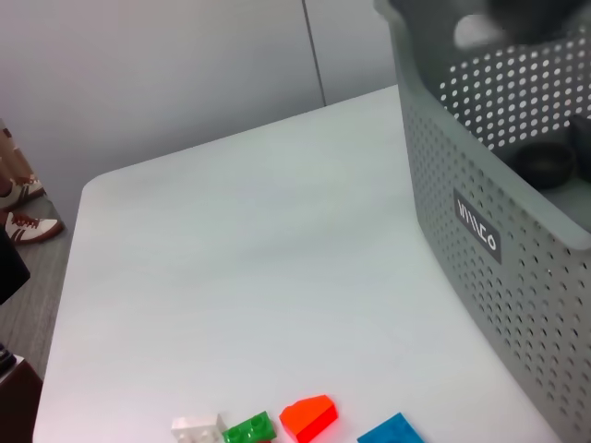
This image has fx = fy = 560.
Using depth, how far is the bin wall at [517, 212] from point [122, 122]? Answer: 571 mm
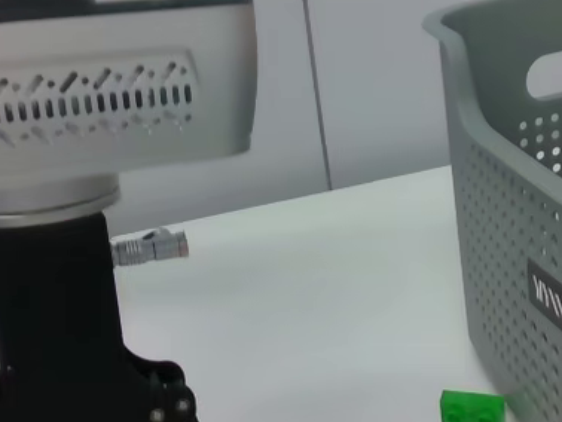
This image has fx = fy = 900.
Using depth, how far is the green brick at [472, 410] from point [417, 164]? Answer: 374 mm
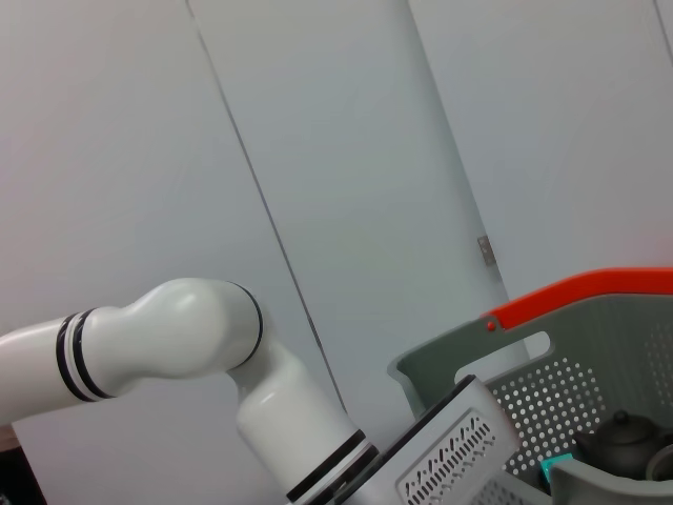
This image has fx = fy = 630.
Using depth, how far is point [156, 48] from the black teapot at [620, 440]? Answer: 651 mm
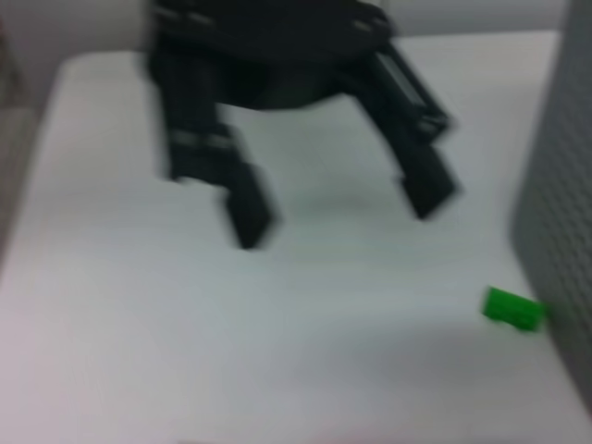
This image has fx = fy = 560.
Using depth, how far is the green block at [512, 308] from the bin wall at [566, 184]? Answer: 74 mm
